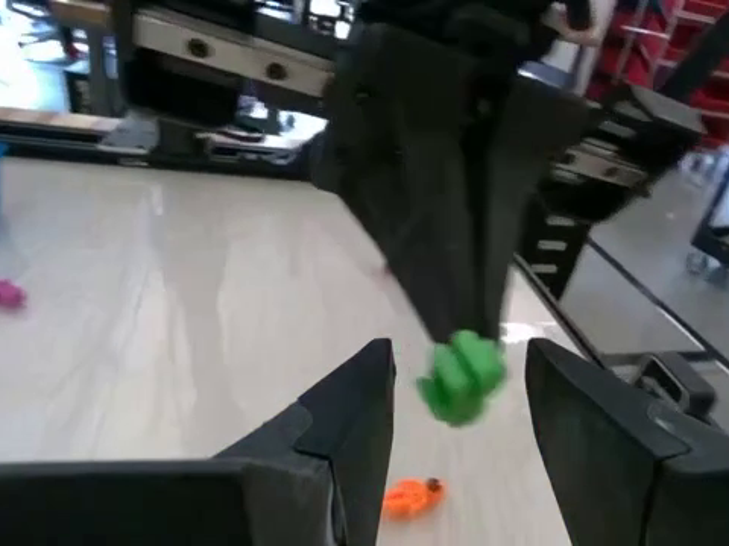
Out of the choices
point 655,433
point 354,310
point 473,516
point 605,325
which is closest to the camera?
point 655,433

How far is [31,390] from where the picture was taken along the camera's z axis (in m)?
0.316

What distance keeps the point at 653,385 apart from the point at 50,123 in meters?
0.755

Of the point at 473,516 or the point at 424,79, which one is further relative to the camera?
the point at 473,516

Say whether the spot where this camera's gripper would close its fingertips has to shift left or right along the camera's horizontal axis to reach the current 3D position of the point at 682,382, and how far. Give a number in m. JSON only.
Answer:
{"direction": "right", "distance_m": 0.213}

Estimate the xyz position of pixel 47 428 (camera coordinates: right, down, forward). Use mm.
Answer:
(-177, 88, 293)

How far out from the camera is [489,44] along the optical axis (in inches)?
5.05

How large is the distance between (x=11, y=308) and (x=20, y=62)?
158.61 inches

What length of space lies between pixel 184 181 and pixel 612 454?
653 millimetres

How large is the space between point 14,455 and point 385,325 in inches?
10.30

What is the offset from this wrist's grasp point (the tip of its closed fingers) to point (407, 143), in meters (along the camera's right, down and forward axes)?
(-0.011, -0.051, 0.009)

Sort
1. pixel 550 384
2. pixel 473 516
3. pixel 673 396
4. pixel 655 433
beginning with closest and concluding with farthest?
pixel 655 433, pixel 550 384, pixel 473 516, pixel 673 396

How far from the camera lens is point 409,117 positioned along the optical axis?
11.9 cm

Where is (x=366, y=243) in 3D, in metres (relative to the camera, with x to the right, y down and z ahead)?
(0.004, -0.035, 0.578)

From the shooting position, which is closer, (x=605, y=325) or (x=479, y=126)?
(x=479, y=126)

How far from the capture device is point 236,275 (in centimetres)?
47.0

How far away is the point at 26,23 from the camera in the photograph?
4003 mm

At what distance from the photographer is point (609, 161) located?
6.91 inches

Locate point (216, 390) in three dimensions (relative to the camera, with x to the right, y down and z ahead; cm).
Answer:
(-9.7, 7.8, 33.6)

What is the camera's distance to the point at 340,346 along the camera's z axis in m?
0.398

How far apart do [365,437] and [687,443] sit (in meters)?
0.044

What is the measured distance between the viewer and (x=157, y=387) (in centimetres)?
33.2

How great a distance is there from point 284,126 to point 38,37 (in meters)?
4.154

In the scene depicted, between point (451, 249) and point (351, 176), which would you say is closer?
point (451, 249)

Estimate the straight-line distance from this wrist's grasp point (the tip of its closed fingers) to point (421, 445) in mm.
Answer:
229

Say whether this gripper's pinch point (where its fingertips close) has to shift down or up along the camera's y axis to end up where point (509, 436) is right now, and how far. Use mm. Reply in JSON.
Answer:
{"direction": "down", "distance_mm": 94}

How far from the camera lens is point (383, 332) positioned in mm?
424
